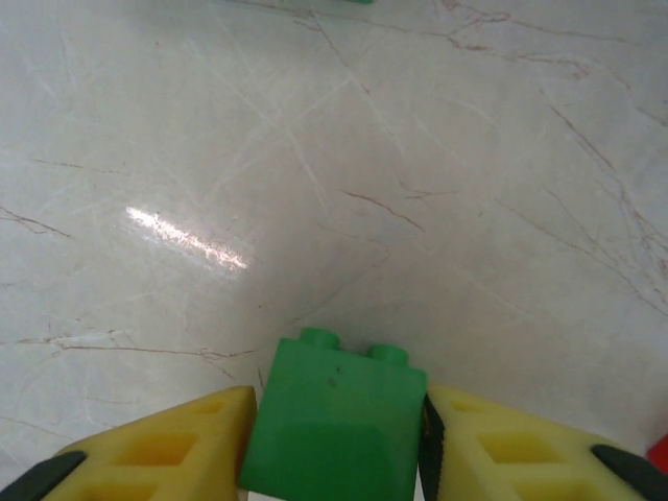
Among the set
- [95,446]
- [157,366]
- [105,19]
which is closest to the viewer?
[95,446]

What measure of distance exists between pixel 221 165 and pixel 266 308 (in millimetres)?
34

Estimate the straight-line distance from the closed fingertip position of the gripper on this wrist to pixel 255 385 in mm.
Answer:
23

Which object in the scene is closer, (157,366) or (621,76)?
(621,76)

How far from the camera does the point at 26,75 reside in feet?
0.30

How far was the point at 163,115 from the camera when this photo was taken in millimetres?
89

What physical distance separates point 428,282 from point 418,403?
0.03 m

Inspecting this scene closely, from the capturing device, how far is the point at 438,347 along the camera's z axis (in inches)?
3.72

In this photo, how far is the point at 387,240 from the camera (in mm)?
90

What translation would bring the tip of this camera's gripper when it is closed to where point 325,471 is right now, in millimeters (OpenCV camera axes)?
(-2, 5, -18)

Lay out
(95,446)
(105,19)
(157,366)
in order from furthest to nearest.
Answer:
(157,366) > (105,19) > (95,446)

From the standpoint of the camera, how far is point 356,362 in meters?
0.08

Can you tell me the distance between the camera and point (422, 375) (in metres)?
0.08

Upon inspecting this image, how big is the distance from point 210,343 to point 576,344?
8.5 cm

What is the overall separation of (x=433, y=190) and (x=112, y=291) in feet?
0.27

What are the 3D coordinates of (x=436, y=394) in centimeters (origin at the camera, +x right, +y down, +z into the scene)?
(2.2, 2.9, 8.2)

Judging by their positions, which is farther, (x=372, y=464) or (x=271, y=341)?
(x=271, y=341)

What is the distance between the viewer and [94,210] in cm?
9.7

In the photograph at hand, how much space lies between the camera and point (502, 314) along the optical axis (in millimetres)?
91

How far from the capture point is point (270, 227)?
0.09 m

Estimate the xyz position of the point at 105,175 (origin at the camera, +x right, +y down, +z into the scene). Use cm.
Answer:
(-5.2, -1.8, 9.4)

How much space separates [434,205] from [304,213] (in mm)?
28

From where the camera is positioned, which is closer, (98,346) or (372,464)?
(372,464)

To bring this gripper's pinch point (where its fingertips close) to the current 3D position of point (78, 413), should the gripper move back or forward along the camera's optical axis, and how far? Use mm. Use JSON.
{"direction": "forward", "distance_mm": 21}

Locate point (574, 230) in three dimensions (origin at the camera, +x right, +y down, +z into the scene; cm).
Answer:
(5.1, -0.5, 8.4)

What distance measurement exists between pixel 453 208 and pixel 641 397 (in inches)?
2.41

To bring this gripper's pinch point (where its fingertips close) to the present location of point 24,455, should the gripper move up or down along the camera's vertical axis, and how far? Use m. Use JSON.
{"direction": "down", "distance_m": 0.025}
